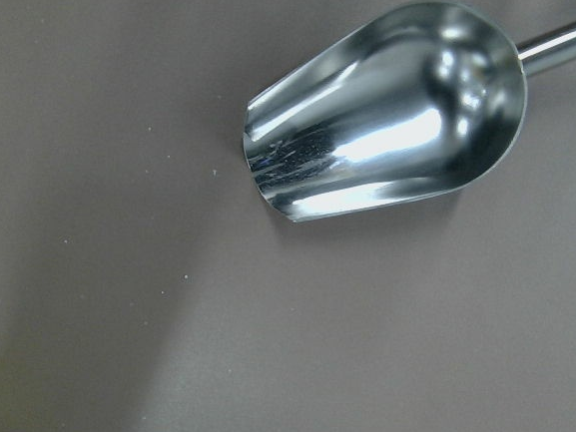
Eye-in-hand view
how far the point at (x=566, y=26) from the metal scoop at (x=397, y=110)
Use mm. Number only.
92
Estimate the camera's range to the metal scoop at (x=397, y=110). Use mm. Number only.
251
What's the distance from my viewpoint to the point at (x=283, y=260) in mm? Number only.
270
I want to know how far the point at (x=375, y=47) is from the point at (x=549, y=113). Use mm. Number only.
119
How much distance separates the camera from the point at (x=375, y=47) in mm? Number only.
245
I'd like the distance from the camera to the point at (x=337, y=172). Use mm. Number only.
257
